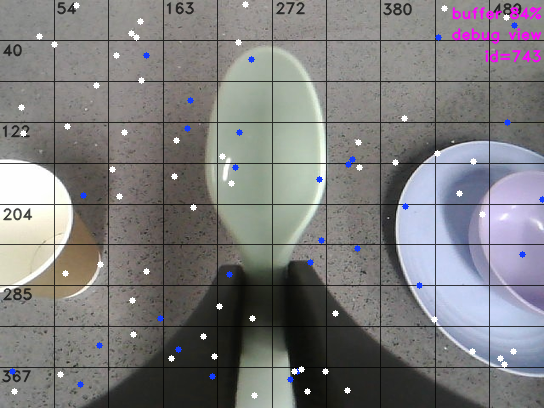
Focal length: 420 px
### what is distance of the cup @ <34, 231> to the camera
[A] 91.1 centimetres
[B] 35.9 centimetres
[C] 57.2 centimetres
B

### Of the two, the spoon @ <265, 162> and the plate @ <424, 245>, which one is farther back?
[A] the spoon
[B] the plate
B

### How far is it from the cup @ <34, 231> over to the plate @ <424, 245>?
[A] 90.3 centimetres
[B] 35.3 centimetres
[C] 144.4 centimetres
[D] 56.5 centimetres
B

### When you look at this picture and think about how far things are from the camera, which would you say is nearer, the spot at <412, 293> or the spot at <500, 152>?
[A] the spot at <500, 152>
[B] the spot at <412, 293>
B

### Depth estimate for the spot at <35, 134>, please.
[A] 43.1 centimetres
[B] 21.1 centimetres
A

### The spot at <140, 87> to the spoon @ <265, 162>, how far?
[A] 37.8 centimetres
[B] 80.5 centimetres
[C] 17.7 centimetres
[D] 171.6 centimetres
A

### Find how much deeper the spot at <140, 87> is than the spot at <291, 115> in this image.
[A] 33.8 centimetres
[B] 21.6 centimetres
A

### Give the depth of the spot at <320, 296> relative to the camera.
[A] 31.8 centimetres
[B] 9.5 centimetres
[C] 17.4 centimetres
B

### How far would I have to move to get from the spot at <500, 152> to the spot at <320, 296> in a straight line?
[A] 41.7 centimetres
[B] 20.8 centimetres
A

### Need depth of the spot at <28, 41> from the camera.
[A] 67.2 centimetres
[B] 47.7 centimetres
B

